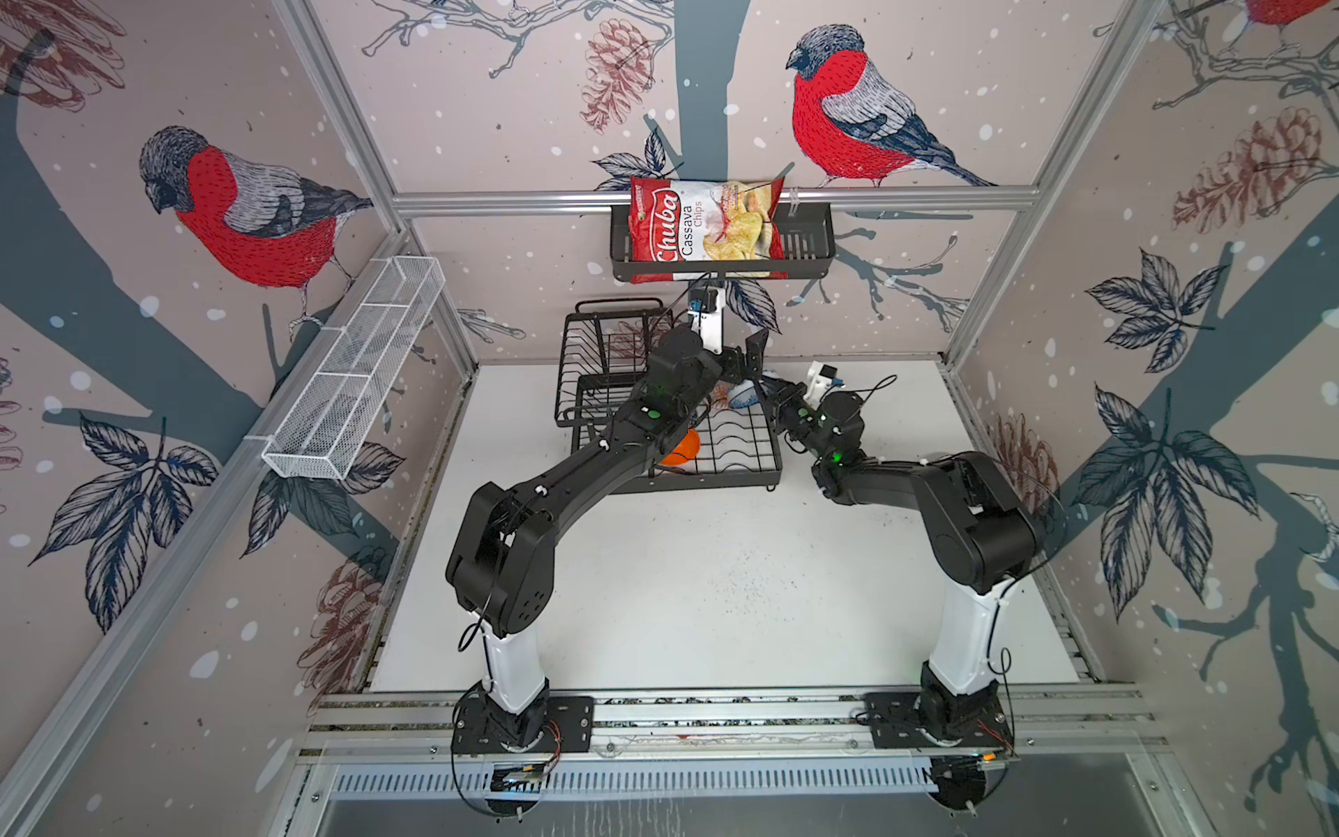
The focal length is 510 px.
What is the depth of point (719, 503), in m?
1.00
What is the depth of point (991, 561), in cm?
52.2
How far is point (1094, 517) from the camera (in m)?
0.85
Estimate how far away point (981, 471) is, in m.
0.57
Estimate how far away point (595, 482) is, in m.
0.70
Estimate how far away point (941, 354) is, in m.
1.29
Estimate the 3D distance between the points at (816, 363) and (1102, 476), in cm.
49.2
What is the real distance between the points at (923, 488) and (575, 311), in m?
0.69
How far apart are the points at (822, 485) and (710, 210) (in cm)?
50.6
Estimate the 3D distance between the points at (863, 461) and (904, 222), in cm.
54.8
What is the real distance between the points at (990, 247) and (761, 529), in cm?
76.4
